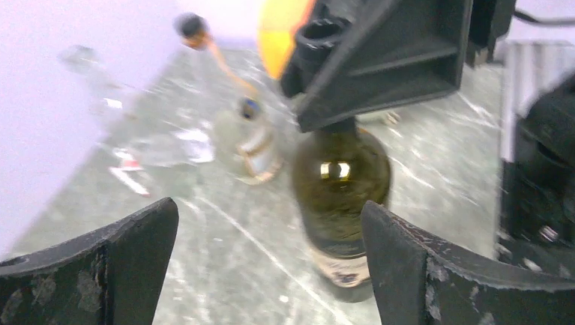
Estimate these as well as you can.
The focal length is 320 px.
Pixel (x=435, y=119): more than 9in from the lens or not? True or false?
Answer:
True.
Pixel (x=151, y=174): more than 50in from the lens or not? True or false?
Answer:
False.
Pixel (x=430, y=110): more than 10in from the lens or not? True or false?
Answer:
True.
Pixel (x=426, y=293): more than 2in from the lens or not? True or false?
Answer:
True.
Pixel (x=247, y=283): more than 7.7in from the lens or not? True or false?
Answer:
True.
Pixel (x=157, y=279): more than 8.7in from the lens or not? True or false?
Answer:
False.
